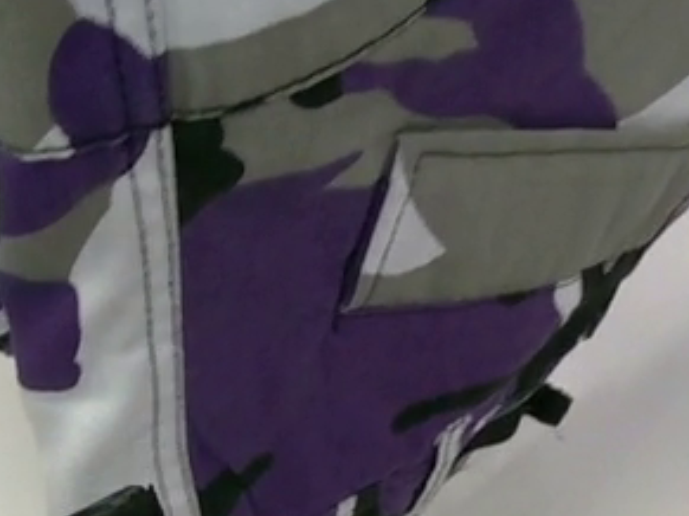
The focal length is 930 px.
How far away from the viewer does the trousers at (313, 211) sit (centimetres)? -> 19.0 cm from the camera.
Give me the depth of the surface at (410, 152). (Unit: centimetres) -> About 19.4 cm.
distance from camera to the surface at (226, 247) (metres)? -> Depth: 0.183 m.
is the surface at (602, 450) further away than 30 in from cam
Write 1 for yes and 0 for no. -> 0
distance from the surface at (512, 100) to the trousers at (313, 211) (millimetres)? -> Estimated: 49 mm.
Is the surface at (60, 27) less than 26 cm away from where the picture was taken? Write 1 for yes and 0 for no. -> 1
